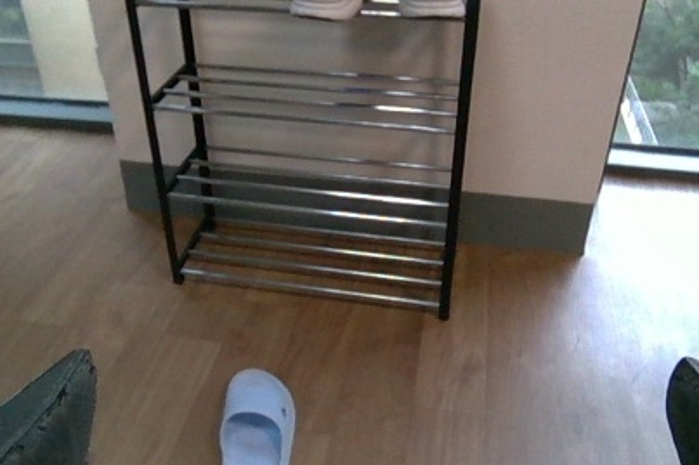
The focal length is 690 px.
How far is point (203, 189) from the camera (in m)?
1.360
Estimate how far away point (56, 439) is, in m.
0.085
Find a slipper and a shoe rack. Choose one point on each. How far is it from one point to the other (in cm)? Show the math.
Slipper: pixel (259, 419), depth ≈ 90.8 cm
Shoe rack: pixel (228, 224), depth ≈ 134.8 cm
Offset across the image ≈ 27.3 cm
Depth offset = 134.8 − 90.8 = 44.0 cm
Distance = √(offset across the image² + depth offset²) = √(27.3² + 44.0²) = 51.8 cm
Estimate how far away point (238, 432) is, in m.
0.898
